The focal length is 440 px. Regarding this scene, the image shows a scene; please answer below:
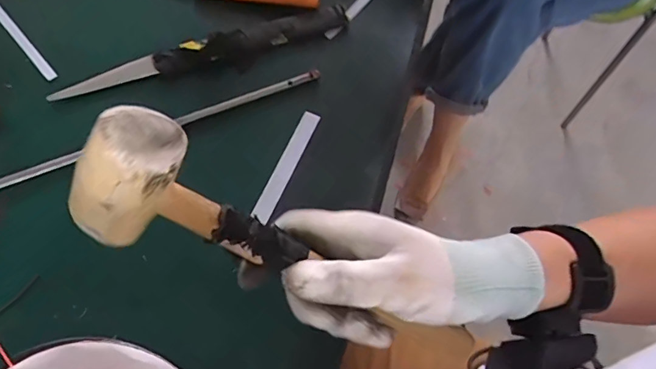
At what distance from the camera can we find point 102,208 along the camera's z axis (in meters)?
0.21

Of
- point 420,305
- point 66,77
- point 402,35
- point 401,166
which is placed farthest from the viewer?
point 401,166

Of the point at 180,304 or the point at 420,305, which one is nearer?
the point at 420,305

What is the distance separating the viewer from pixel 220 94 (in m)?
0.38

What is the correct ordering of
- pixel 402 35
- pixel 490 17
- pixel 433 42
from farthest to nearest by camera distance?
1. pixel 433 42
2. pixel 490 17
3. pixel 402 35

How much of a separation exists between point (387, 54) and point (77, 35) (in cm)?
28.7

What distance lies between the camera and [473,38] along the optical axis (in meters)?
0.96

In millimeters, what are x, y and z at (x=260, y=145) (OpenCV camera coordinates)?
(-58, -34, 379)

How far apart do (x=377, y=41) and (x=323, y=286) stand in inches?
10.40

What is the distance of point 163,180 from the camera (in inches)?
8.25

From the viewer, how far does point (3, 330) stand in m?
0.30

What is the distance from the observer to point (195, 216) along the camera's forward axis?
0.760 feet

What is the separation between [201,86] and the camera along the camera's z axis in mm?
383

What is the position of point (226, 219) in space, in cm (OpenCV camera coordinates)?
(-5.4, 1.9, 23.4)

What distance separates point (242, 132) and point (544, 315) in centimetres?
26.4

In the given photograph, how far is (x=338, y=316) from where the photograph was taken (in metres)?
0.25

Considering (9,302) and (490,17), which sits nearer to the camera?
(9,302)

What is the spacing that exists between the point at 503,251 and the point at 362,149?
0.15m

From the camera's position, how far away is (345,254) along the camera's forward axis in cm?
25.7

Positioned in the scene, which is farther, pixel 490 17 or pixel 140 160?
pixel 490 17

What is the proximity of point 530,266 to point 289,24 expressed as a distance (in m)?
0.29

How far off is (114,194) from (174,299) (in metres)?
0.14

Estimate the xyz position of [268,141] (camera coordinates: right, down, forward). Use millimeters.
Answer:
(-51, -37, 381)
